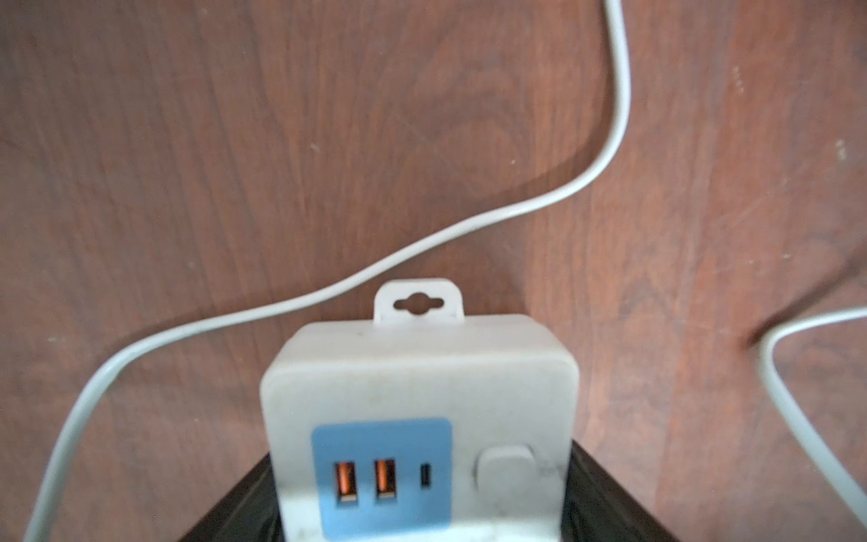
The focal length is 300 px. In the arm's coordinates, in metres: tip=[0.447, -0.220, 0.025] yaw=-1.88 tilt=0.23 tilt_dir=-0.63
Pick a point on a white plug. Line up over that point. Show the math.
White plug: pixel (420, 413)
Going straight down, the gripper lands at: (429, 445)
Error right in the picture: about -0.004 m
Error up in the picture: about 0.028 m
Picture right, in the arm's axes = (cos(yaw), sin(yaw)) = (cos(-1.88), sin(-1.88)) = (-0.304, -0.953)
Picture up, in the arm's axes = (-sin(yaw), cos(yaw)) = (0.953, -0.304)
Move = error right * picture right + error up * picture up = -0.004 * (-0.304, -0.953) + 0.028 * (0.953, -0.304) = (0.028, -0.005) m
Target = tip + move = (0.447, -0.220) + (0.028, -0.005) = (0.475, -0.225) m
Distance to move = sqrt(0.028^2 + (-0.005)^2) = 0.028 m
Lined up already (within 0.02 m)? 0.028 >= 0.02, so no
